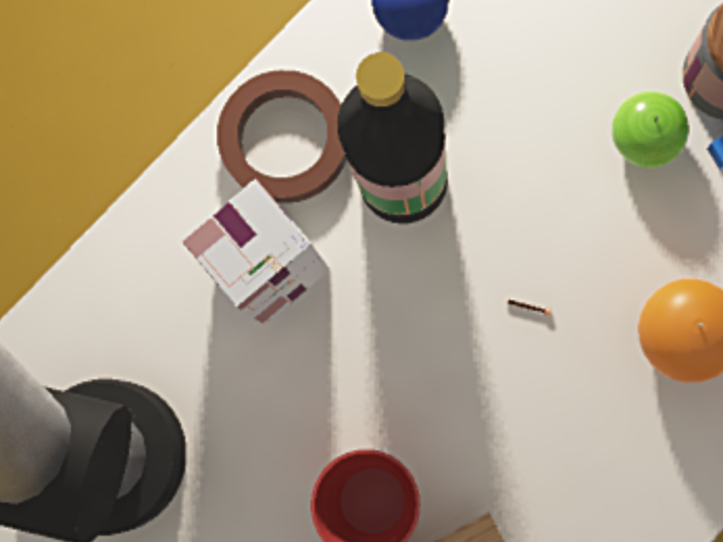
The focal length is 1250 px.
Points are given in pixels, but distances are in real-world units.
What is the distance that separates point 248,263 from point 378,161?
0.14 m

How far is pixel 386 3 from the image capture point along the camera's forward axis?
1021 mm

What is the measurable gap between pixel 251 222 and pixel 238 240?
17 mm

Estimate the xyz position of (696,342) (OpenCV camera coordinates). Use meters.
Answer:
(0.258, 0.055, 0.946)

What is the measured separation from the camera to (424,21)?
1.02m

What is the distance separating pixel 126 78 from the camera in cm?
184.5

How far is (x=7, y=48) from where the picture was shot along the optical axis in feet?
6.12

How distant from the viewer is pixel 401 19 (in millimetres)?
1022

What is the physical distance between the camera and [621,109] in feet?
3.31

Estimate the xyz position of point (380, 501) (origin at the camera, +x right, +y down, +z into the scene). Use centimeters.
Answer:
(1.6, 18.6, 101.9)

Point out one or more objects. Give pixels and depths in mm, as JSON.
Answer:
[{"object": "bottle", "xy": [394, 140], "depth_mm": 836}]

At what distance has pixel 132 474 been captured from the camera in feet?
3.21

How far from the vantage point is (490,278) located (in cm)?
104.1
